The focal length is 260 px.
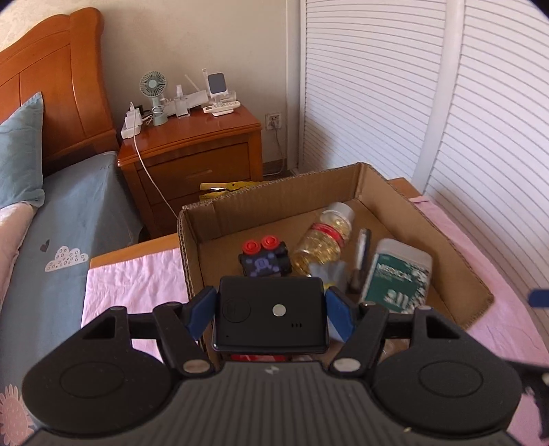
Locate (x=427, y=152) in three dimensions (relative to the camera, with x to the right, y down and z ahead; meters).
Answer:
(0.390, -0.194, 0.531)

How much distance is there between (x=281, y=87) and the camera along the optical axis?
1091 millimetres

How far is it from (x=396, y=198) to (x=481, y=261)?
17.8 centimetres

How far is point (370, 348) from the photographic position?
0.067 m

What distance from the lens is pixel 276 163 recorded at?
1.379 metres

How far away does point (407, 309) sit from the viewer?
0.632 ft

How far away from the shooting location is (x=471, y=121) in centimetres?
38.0

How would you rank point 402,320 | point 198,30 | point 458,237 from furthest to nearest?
point 198,30
point 458,237
point 402,320

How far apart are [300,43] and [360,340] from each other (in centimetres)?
122.7

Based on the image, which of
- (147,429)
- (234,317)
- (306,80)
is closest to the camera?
(147,429)

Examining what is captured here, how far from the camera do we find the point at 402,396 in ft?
0.144

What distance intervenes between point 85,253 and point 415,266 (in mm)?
578

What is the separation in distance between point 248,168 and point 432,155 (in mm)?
599

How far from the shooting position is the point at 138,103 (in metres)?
0.849

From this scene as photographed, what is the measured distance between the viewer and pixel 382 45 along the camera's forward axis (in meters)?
0.544

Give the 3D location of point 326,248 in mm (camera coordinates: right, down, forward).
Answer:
(54, 18, 250)

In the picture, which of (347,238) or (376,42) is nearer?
(347,238)

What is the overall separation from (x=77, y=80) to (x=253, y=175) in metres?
0.761

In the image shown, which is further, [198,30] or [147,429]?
[198,30]

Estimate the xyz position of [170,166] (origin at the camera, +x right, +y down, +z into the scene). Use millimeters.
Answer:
(-318, -200, 742)

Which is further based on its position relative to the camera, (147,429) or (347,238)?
(347,238)

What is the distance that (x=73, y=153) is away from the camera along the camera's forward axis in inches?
27.62

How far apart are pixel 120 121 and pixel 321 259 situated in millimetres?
1015
